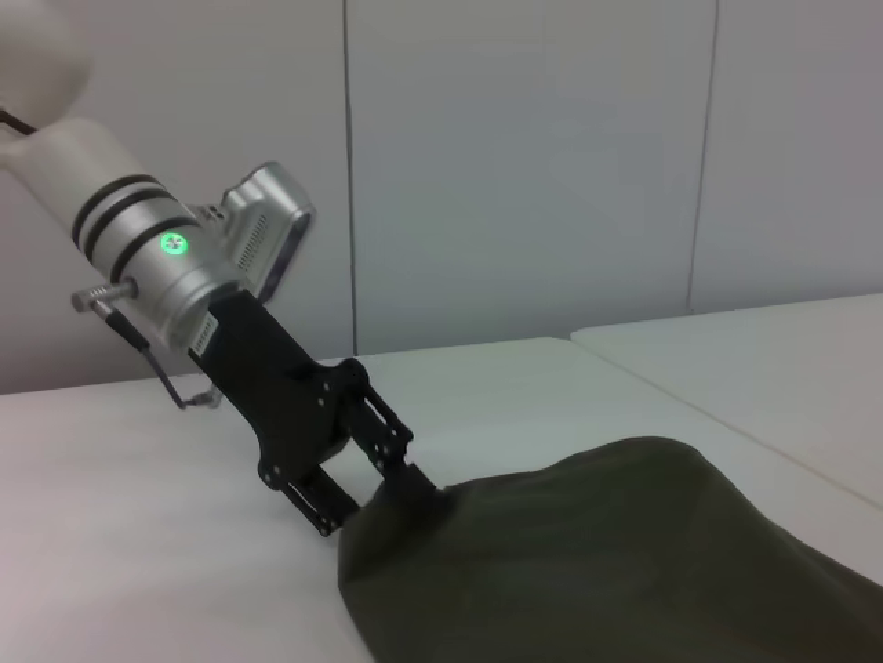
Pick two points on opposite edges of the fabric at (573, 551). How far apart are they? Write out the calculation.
Physical size ≈ 25.3 cm
Opposite edges: (340, 551), (813, 551)
Size in pixels = 813 − 340 = 473 px
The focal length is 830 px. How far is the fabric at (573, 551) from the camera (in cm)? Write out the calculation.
Depth = focal length × physical size / size in pixels = 830 × 25.3 / 473 = 44.4 cm
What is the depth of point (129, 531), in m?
0.476
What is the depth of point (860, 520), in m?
0.490
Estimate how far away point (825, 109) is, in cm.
94.5
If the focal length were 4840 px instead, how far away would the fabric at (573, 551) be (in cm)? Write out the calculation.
Depth = focal length × physical size / size in pixels = 4840 × 25.3 / 473 = 258.9 cm
